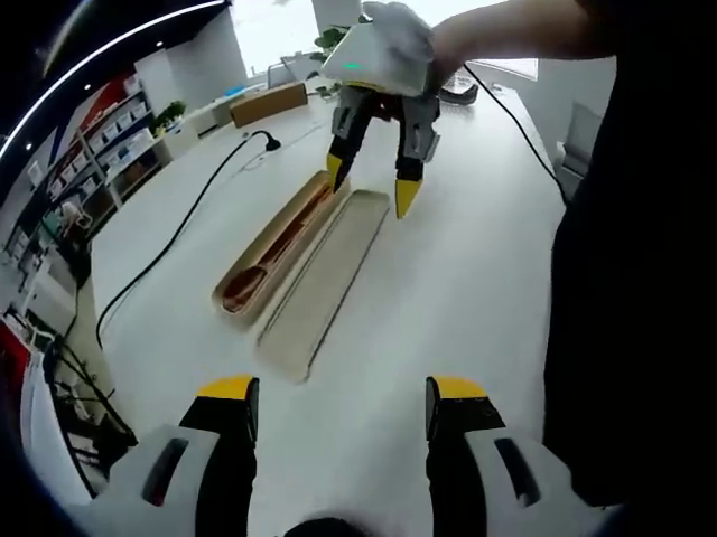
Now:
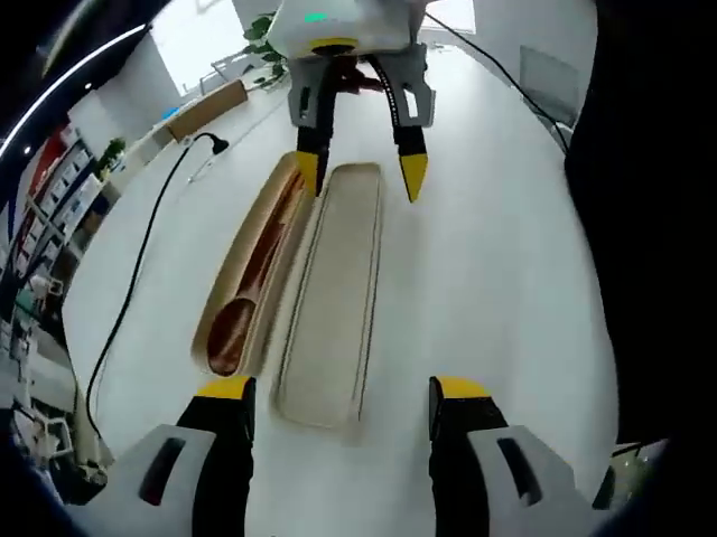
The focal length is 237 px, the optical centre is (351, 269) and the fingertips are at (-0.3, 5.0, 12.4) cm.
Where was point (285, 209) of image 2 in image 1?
[308, 214]
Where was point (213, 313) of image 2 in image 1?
[235, 273]
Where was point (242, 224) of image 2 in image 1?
[274, 216]
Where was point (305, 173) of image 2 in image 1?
[331, 185]
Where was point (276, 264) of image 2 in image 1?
[289, 251]
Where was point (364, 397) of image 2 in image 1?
[318, 356]
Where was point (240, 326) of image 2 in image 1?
[253, 284]
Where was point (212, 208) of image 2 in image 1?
[254, 198]
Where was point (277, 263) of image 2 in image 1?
[290, 250]
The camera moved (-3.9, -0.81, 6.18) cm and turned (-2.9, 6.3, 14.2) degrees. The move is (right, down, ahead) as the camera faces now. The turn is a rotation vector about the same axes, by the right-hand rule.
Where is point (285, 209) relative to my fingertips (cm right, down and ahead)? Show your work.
In image 1: (308, 214)
Lens distortion: small
Without the rotation = (308, 214) rotated by (2.9, -6.3, -14.2) degrees = (266, 216)
Shift in x = 266 - 285 = -19 px
Pixels from centre = 266 - 351 = -85 px
Depth = (focal length * move right - pixels from centre * move ahead) / shift = (237 * (-3.9) - (-85) * 6.18) / (-19) = (-924.3 - (-525.3)) / (-19) = -399 / (-19) = 21.0 cm
Right of the camera ≈ -6.1 cm
Down from the camera ≈ -5.6 cm
From the fingertips = (right, down, depth) - fingertips = (-6.1, -5.6, 21.0) - (-0.3, 5.0, 12.4) = (-5.8, -10.6, 8.6) cm
Would the fingertips close on that exact spot? no
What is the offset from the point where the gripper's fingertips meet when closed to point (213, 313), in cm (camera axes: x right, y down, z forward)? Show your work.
In image 1: (235, 273)
Lens distortion: too large to triangulate
Depth ≈ 15.6 cm
Right of the camera ≈ -10.4 cm
Down from the camera ≈ 3.3 cm
From the fingertips = (right, down, depth) - fingertips = (-10.4, 3.3, 15.6) - (-0.3, 5.0, 12.4) = (-10.1, -1.7, 3.2) cm
Would the fingertips close on that exact spot? no
